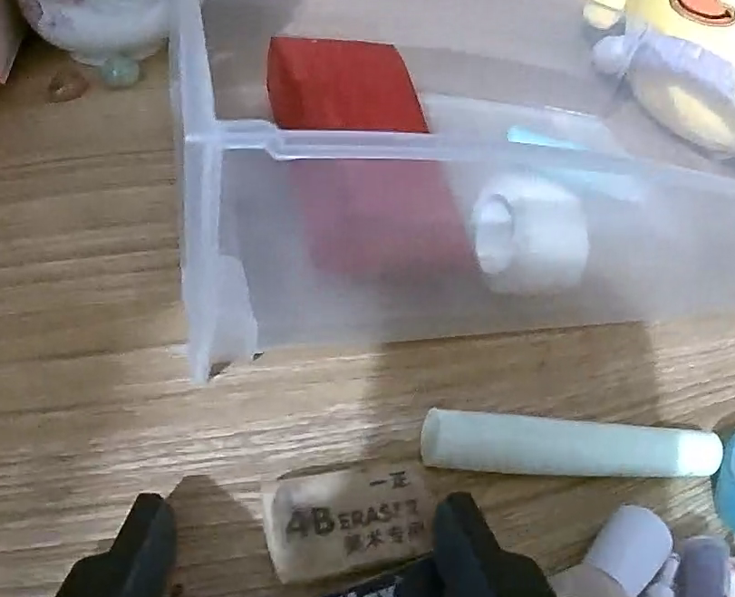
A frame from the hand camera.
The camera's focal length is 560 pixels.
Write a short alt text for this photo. A robot gripper reaches toward small items on a wooden table beside a clear plastic bin.
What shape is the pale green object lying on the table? A long cylinder
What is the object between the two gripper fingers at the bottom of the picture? A 4B eraser
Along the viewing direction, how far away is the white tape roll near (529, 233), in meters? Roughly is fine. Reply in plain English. 0.14 m or so.
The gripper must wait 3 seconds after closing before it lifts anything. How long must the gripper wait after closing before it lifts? It must wait 3 seconds.
